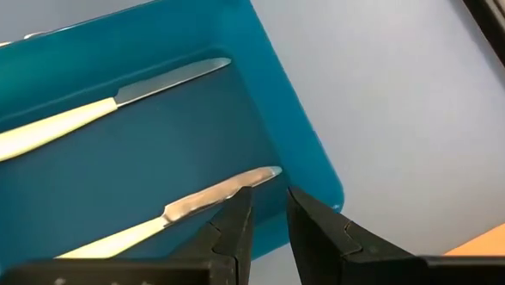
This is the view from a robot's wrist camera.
fingertip-to-cream handle located at [2, 146] lateral offset - left: 20.5 cm
tool tip to the cream handle located at [2, 146] along axis - 10.9 cm
